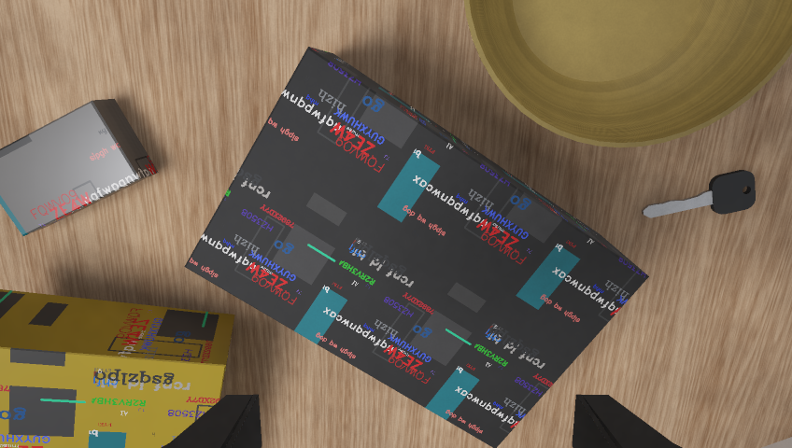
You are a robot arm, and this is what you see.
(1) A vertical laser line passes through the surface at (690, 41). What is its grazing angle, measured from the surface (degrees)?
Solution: 50°.
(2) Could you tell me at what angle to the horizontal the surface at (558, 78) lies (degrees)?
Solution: 39°.
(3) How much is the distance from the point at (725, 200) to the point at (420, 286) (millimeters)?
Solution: 163 mm.
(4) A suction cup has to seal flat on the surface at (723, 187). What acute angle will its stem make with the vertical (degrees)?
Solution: 0°.
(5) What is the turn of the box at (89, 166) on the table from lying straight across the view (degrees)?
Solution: 25°.
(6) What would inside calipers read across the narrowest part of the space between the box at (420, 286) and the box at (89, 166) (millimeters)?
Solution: 46 mm.
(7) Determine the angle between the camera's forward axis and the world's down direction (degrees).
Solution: 17°.
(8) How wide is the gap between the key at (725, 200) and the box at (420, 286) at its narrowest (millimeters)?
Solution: 23 mm.
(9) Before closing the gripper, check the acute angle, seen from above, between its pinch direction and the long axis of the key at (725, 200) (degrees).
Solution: 14°.
